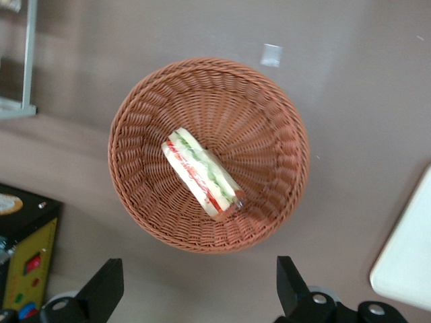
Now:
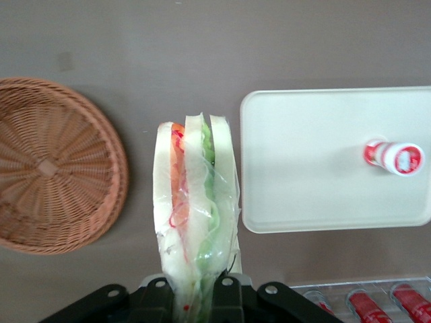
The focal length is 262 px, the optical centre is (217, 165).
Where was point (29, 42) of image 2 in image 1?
[243, 23]
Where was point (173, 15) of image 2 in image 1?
[407, 49]
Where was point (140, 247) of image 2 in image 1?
[255, 264]
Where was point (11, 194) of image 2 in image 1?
[156, 171]
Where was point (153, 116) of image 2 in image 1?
[332, 145]
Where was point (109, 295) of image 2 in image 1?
on the gripper
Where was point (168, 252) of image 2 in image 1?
moved
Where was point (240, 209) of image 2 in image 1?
[373, 264]
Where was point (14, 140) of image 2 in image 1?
[185, 120]
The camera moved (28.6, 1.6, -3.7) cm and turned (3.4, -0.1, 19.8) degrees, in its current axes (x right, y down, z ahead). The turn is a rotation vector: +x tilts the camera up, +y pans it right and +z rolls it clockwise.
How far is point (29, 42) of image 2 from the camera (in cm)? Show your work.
In image 1: (243, 23)
Lens distortion: small
Corrected for the turn = (243, 23) rotated by (-3.4, 0.1, -19.8) degrees = (197, 42)
Shift in x = 197 − 29 = 168 px
Pixels from centre = 197 − 217 = -20 px
Depth = (focal length × move right − pixels from centre × move ahead) ÷ shift = (262 × 28.6 − (-20) × (-3.7)) ÷ 168 = (7493.2 − 74) ÷ 168 = 7419.2 ÷ 168 = 44.2 cm
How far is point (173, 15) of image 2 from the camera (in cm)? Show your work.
In image 1: (407, 49)
Lens distortion: small
Corrected for the turn = (407, 49) rotated by (-3.4, 0.1, -19.8) degrees = (355, 12)
Shift in x = 355 − 173 = 182 px
Pixels from centre = 355 − 217 = 138 px
Depth = (focal length × move right − pixels from centre × move ahead) ÷ shift = (262 × 28.6 − 138 × (-3.7)) ÷ 182 = (7493.2 − (-510.6)) ÷ 182 = 8003.8 ÷ 182 = 44.0 cm
